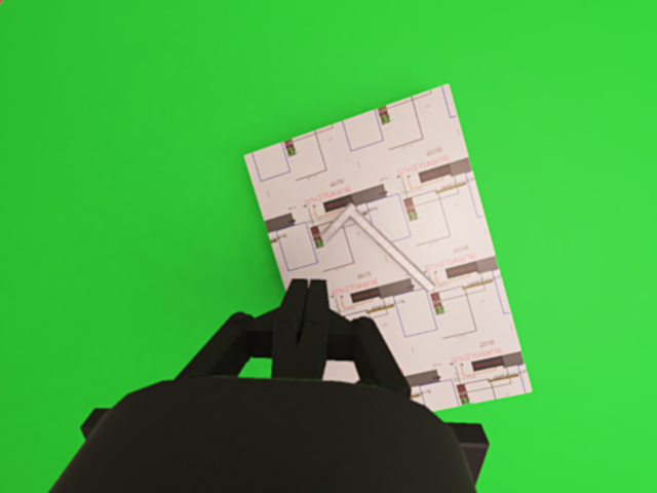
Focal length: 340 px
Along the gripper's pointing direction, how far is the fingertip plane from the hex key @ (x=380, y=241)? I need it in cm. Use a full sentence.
The along-axis distance from the fingertips to the hex key @ (x=380, y=241) works out to 8.5 centimeters.
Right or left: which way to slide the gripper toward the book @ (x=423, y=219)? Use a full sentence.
Relative to the end effector, the book @ (x=423, y=219) falls on the right.
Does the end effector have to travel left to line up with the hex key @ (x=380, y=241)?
Nope.
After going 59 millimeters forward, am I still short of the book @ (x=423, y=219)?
Yep.
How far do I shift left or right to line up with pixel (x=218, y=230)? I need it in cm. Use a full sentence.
The side-to-side move that centers the gripper on pixel (x=218, y=230) is 8.7 centimeters left.
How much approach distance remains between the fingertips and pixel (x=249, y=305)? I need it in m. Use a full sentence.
Ignoring sideways offset, pixel (x=249, y=305) is ahead of the fingertips along the gripper's pointing direction by 0.112 meters.
